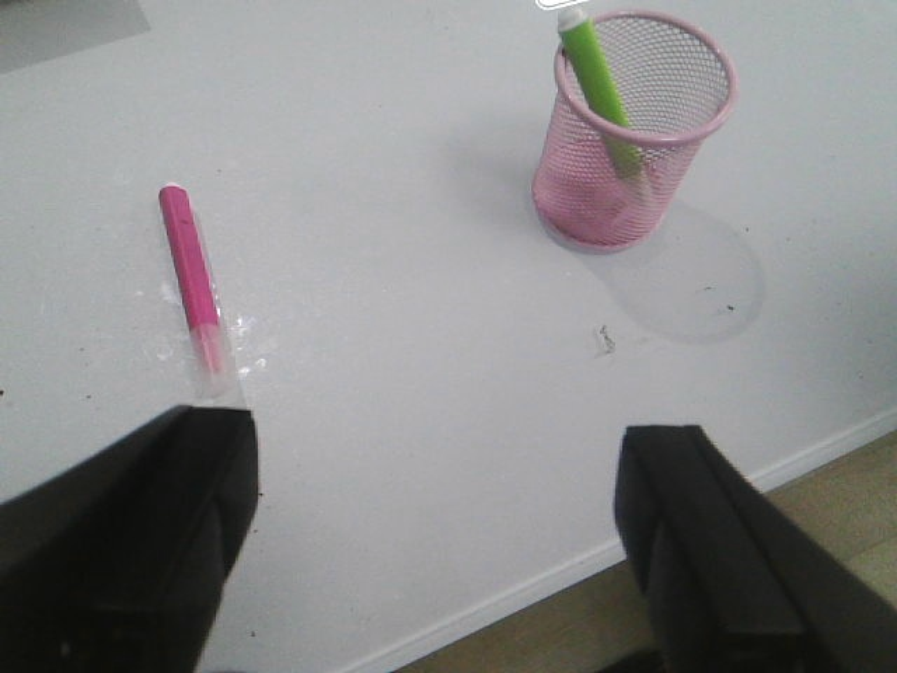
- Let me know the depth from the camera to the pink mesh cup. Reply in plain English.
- The range from the camera to the pink mesh cup is 0.354 m.
